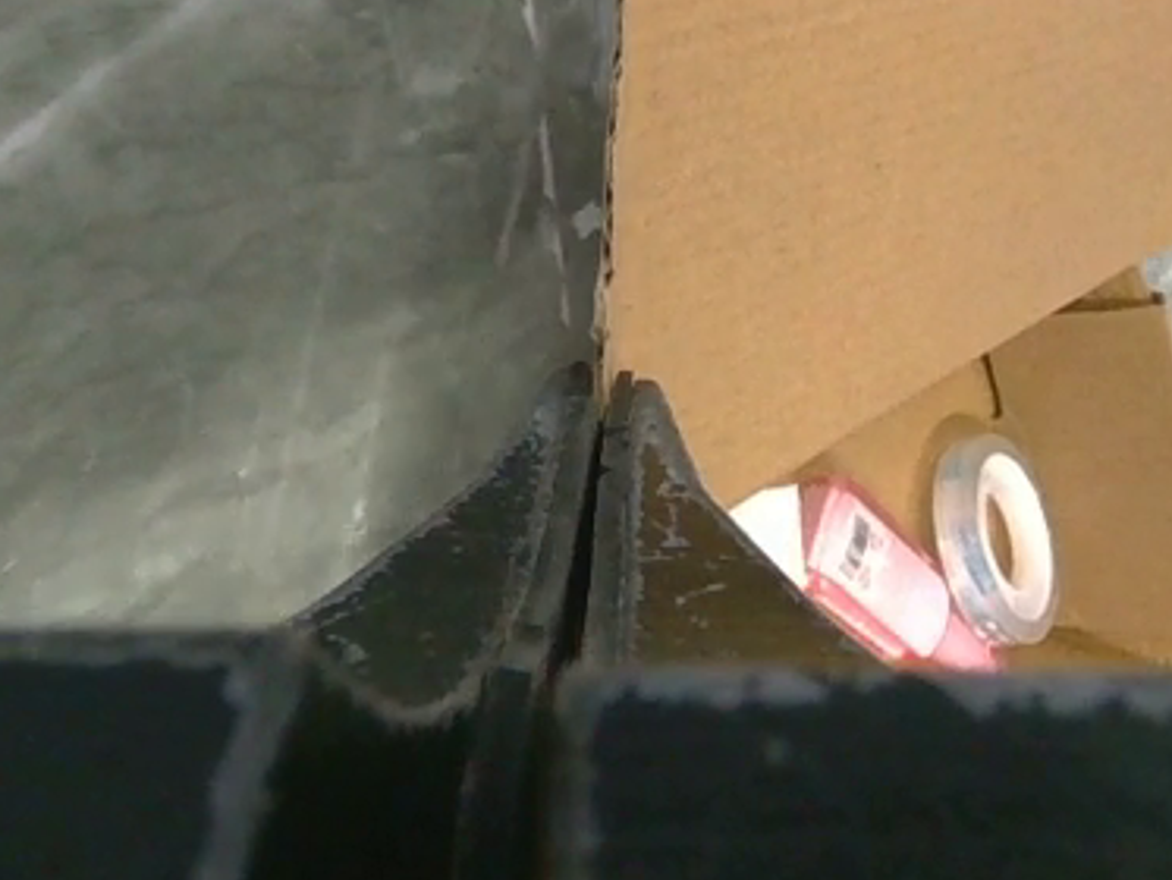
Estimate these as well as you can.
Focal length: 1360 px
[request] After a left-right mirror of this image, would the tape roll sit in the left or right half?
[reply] Left.
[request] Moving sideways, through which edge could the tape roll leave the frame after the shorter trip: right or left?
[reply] Right.
